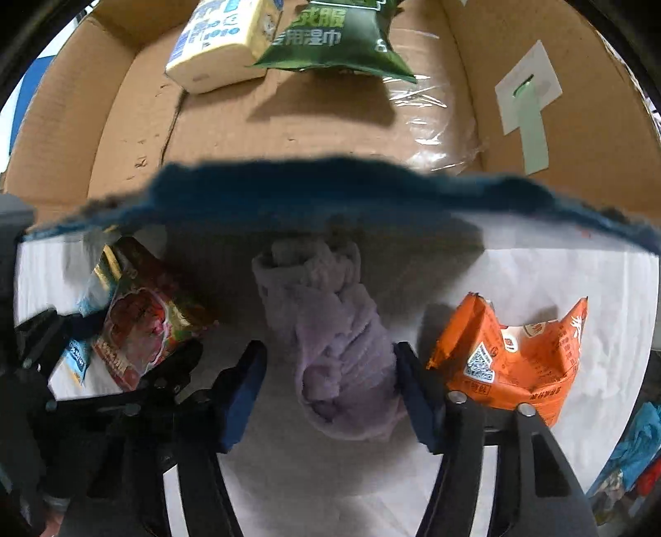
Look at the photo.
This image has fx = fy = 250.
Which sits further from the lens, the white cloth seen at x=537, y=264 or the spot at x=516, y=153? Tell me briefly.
The white cloth seen at x=537, y=264 sits farther back.
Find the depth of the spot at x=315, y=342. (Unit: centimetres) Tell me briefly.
Its depth is about 10.0 centimetres.
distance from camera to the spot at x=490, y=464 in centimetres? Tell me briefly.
11.5 centimetres, roughly.
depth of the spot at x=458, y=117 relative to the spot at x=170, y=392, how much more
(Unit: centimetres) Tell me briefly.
That's about 3.0 centimetres.
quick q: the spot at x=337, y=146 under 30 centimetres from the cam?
yes
